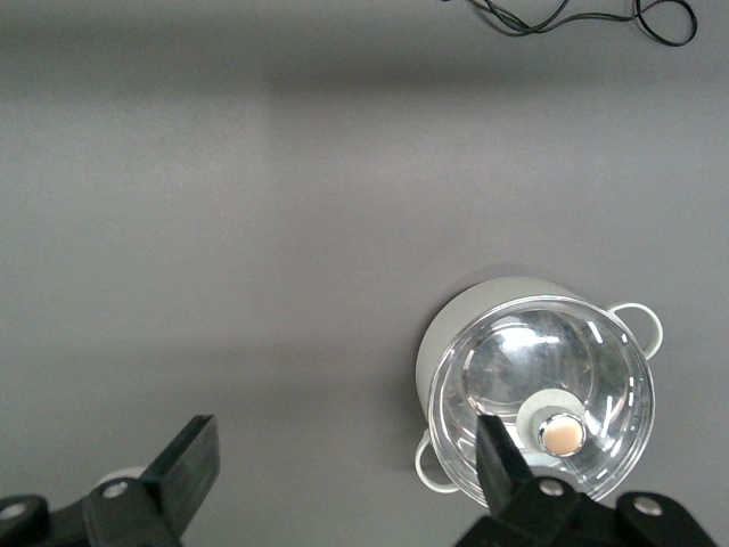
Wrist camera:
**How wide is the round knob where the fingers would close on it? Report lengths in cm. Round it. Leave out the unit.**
5

